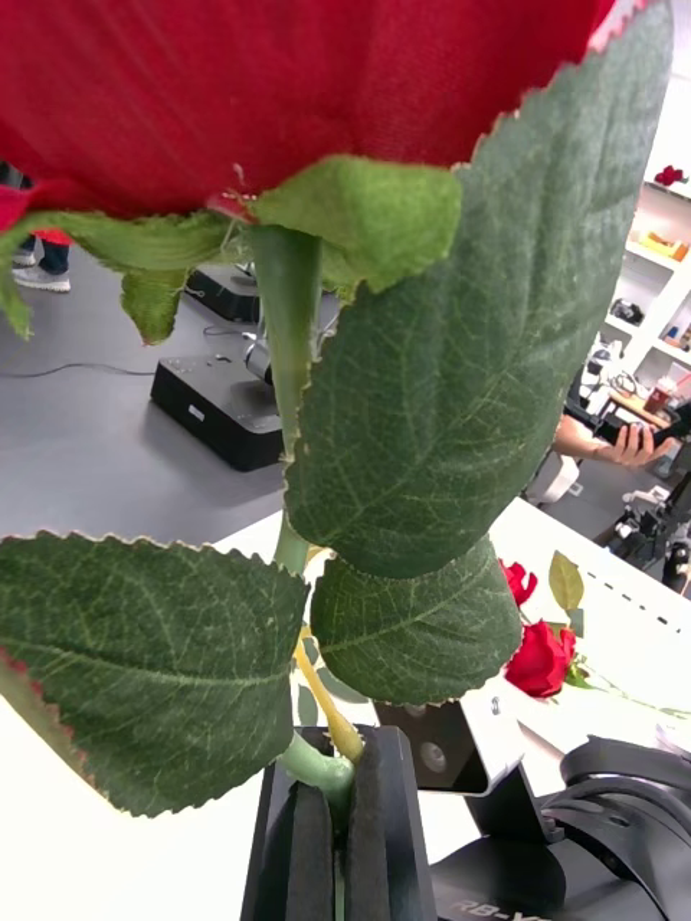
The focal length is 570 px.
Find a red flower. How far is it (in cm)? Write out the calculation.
Location: (540, 664)
Edge pixels: (528, 693), (552, 630)
Span in pixels = sqrt((552 - 528)**2 + (693 - 630)**2) = 67 px
Actual span ~ 6.9 cm
Distance from the camera = focal length * actual span / span in pixels = 570 * 6.9 / 67 = 58.7 cm
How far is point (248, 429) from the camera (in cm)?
207.9
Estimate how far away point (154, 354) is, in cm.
271.0
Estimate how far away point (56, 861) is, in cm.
33.7
